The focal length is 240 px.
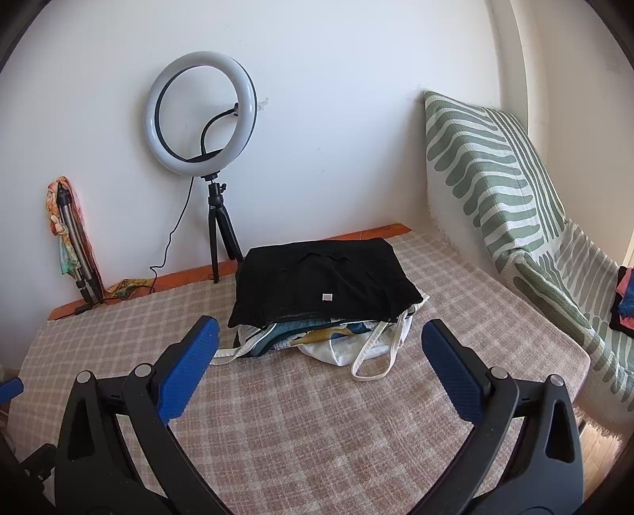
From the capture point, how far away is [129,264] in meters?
0.490

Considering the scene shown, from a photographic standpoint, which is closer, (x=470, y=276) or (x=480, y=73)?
(x=470, y=276)

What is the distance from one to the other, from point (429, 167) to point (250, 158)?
1.541 feet

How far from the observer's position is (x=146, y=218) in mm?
466

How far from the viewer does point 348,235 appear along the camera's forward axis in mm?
676

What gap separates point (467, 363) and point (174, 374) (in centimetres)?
9.9

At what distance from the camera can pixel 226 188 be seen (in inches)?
20.29

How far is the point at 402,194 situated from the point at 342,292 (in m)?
0.466

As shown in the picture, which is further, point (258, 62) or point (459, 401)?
point (258, 62)

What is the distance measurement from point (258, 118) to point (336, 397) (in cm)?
53.2

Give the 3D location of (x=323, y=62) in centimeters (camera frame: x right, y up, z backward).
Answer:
(1.0, 43.9, -44.6)

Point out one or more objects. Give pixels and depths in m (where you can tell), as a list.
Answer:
- white strap [372,378]: 0.271 m
- black tripod [213,214]: 0.460 m
- checked blanket [317,428]: 0.220 m
- colourful scarf [71,242]
- green-striped cushion [487,178]: 0.476 m

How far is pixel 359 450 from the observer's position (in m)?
0.192

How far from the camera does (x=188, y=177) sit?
0.467 meters

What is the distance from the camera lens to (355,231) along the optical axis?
2.259ft

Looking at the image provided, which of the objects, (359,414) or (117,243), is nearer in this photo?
(359,414)

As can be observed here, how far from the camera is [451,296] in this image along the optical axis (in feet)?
1.311

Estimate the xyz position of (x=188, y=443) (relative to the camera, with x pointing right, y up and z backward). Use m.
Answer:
(-0.154, -0.227, -0.193)
